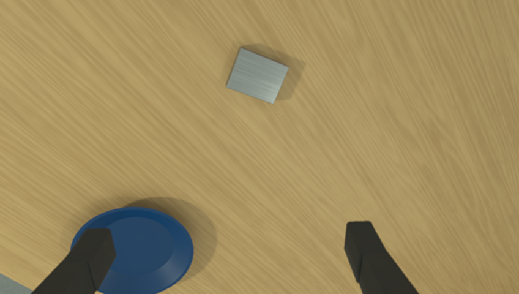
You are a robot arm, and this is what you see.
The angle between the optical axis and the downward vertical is 27°.
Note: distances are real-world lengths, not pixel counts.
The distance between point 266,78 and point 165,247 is 27.0 centimeters.
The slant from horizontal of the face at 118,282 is 34°.
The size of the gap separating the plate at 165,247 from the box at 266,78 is 17.6 centimeters.
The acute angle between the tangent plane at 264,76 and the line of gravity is 90°.
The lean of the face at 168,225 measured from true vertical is 56°.
